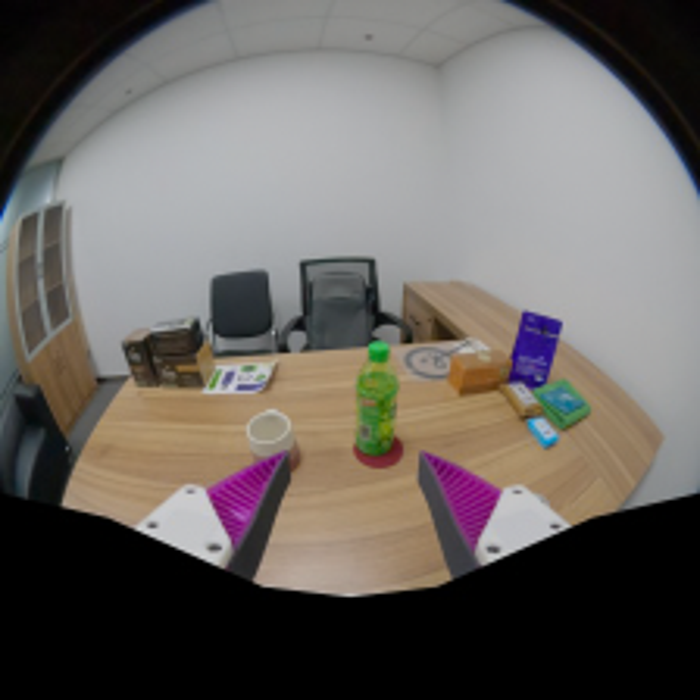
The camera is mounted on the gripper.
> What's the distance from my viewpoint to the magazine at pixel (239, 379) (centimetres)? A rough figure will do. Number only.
66
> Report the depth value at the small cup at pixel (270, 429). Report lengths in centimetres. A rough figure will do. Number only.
44
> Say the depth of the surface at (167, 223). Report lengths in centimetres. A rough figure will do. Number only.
138
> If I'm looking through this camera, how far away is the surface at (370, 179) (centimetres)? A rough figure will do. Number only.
152
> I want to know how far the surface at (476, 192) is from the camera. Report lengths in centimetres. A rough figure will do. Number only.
130
